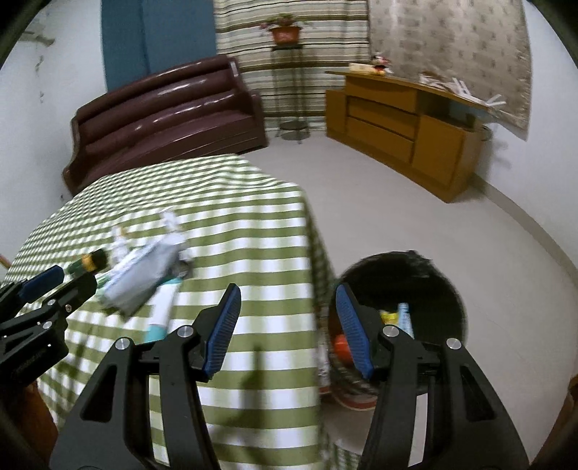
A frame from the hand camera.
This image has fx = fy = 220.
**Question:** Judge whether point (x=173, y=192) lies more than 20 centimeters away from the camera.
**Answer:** yes

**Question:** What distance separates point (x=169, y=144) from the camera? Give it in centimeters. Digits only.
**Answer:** 138.5

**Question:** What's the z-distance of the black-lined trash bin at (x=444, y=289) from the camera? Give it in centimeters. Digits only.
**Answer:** 26.6

